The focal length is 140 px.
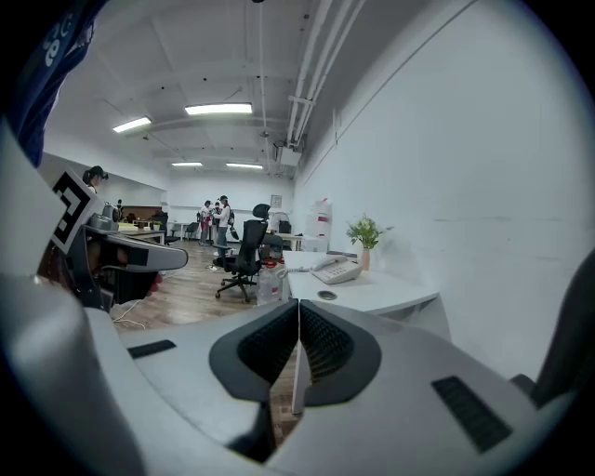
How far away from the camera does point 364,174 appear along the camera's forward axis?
3.416ft

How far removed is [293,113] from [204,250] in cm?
446.2

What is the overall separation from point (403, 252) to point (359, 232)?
0.27m

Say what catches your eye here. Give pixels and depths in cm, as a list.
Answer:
- telephone [336, 271]: 60.6 cm

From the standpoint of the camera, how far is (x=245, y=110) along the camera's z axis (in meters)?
1.81

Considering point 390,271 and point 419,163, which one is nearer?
point 419,163

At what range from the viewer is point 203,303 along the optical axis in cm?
143.7

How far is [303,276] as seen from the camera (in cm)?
62.5

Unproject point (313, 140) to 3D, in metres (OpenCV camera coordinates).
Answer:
(0.376, -2.046, 2.755)

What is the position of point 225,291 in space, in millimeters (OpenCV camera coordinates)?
(-1047, 853, 1845)

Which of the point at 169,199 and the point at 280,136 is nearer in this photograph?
the point at 280,136

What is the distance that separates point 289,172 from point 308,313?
5.79 metres

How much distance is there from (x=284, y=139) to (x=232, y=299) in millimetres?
3825

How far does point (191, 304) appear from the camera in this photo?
1350 mm

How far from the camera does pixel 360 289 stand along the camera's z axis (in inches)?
20.00

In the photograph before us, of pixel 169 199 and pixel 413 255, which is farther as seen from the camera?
pixel 169 199

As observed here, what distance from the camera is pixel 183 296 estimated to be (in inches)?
57.84

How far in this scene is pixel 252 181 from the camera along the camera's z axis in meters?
5.36
